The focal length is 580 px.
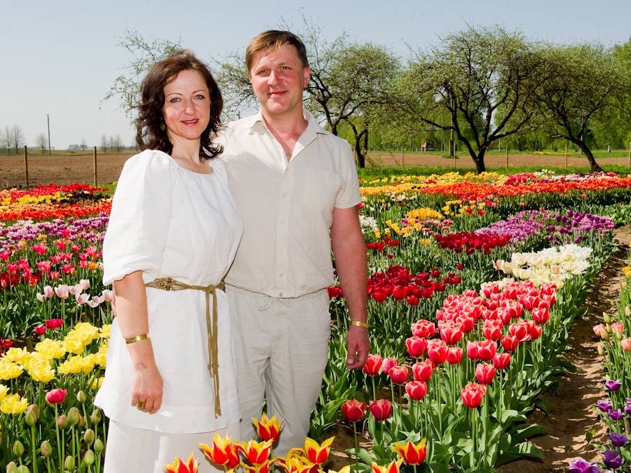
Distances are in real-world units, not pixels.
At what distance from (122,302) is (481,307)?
202cm

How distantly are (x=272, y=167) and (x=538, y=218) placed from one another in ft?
22.6

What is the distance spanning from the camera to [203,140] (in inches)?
80.8

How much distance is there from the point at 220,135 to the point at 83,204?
11.9m

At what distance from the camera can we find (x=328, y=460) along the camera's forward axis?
302cm

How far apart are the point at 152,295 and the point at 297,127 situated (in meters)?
1.09

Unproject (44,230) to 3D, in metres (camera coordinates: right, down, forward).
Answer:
(-3.28, -0.07, 7.03)

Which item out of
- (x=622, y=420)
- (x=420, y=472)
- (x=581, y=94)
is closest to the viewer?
(x=420, y=472)

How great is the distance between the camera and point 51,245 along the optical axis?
22.4 feet

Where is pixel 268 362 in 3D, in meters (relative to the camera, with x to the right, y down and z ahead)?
(-0.20, 0.54, 2.49)

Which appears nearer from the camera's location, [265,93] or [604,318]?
[265,93]

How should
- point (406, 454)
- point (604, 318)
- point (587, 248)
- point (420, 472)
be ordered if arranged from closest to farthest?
point (406, 454), point (420, 472), point (604, 318), point (587, 248)

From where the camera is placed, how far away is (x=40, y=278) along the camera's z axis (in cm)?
500

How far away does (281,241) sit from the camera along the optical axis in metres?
2.37

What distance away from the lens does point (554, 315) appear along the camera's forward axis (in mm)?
4145

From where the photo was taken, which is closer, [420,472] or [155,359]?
[155,359]

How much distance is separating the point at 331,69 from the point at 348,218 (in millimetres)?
25972

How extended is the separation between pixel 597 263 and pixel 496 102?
22.1 metres

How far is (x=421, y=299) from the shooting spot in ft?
15.4

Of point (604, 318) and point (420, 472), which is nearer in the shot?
point (420, 472)

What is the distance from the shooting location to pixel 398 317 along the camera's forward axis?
13.6 feet

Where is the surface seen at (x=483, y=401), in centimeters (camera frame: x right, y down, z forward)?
(77, 76, 266)

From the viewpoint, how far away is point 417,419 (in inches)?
102
